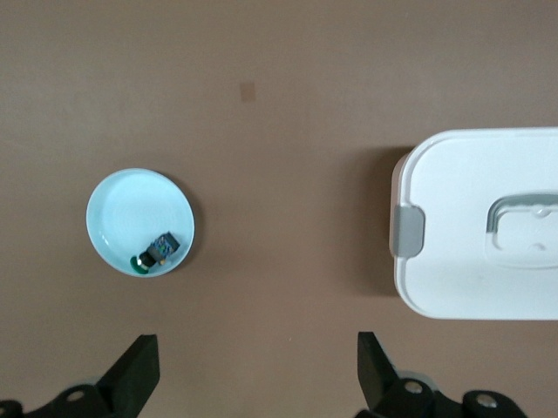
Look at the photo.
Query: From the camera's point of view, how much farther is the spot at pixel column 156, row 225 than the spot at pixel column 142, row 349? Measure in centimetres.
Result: 44.7cm
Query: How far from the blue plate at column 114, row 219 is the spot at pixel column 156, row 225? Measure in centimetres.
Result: 7.4cm
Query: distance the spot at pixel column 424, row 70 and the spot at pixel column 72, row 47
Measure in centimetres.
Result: 55.3cm
